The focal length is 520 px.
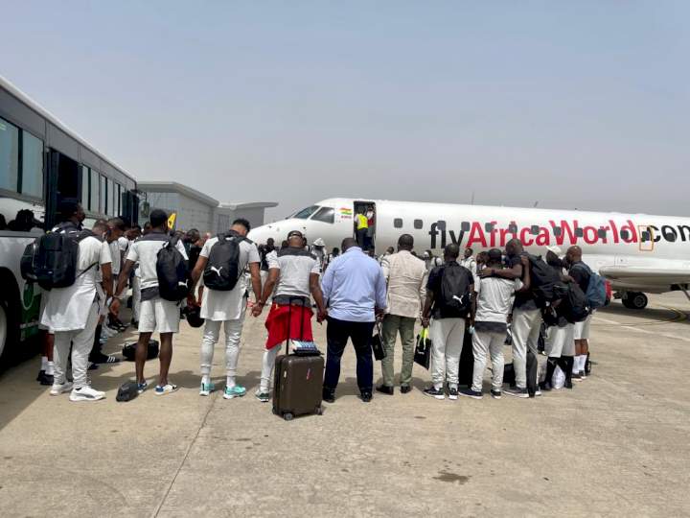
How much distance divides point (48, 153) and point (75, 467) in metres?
5.02

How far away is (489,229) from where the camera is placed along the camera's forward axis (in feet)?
58.7

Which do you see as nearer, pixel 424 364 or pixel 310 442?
pixel 310 442

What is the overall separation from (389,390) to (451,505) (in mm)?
2713

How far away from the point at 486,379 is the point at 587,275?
2070 millimetres

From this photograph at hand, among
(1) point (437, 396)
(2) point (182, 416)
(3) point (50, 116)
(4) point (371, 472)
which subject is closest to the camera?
(4) point (371, 472)

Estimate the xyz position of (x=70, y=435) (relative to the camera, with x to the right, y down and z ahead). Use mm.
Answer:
(-2276, 1458, 4285)

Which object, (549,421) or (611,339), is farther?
(611,339)

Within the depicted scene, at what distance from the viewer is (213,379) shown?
639 centimetres

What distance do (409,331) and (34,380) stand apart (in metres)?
4.36

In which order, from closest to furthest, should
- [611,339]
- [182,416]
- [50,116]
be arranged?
[182,416] < [50,116] < [611,339]

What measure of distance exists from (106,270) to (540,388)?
17.7 ft

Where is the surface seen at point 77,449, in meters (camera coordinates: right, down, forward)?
(-2.07, 1.47, 3.99)

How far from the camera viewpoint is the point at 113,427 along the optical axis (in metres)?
4.51

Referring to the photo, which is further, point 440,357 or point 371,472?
point 440,357

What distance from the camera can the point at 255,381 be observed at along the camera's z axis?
6438 millimetres

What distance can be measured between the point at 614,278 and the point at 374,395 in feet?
47.1

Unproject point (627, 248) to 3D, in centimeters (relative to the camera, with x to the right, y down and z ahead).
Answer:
(1039, -37, 1903)

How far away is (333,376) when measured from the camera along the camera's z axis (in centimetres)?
566

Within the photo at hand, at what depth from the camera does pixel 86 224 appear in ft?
30.5

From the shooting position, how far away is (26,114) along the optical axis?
6426 mm

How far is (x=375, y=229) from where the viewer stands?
17297 mm

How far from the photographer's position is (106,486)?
3.40m
